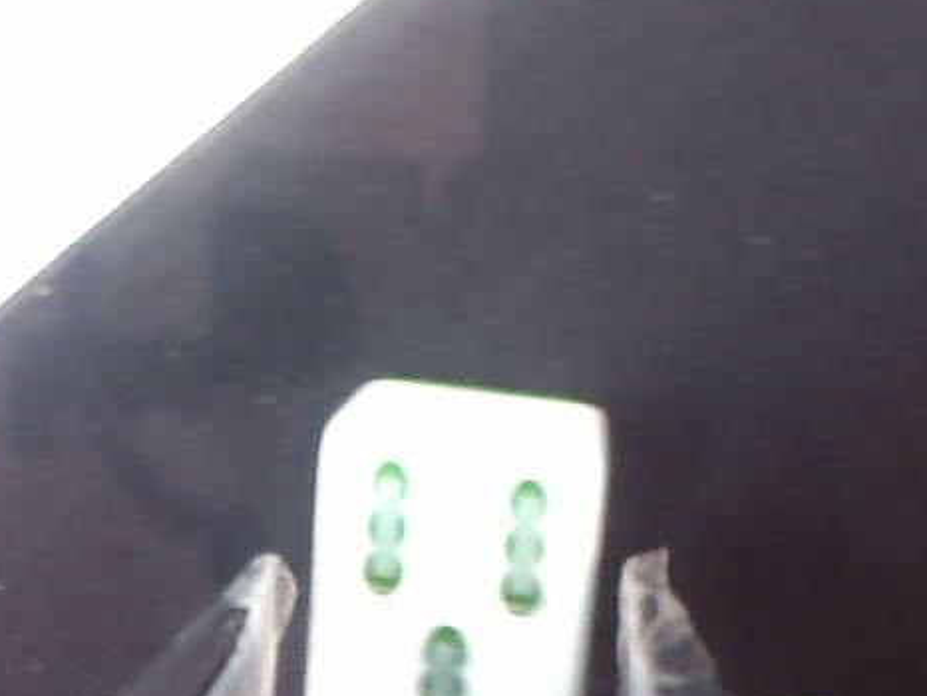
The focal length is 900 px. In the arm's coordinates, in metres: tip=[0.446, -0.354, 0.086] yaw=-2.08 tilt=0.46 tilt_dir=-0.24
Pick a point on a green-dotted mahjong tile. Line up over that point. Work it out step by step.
Green-dotted mahjong tile: at (460, 531)
Going straight down, the gripper lands at: (468, 559)
Gap right in the picture ≈ -0.001 m
Gap up in the picture ≈ 0.003 m
Picture right, in the arm's axes = (cos(yaw), sin(yaw)) = (cos(-2.08), sin(-2.08)) = (-0.487, -0.873)
Picture up, in the arm's axes = (-sin(yaw), cos(yaw)) = (0.873, -0.487)
Move = gap right × picture right + gap up × picture up = -0.001 × (-0.487, -0.873) + 0.003 × (0.873, -0.487) = (0.003, -0.001) m
Goal = tip + move = (0.446, -0.354) + (0.003, -0.001) = (0.449, -0.355) m
Length of the move = √(0.003² + (-0.001)²) = 0.003 m
Already lined up (within 0.02 m)? 0.003 < 0.02, so yes
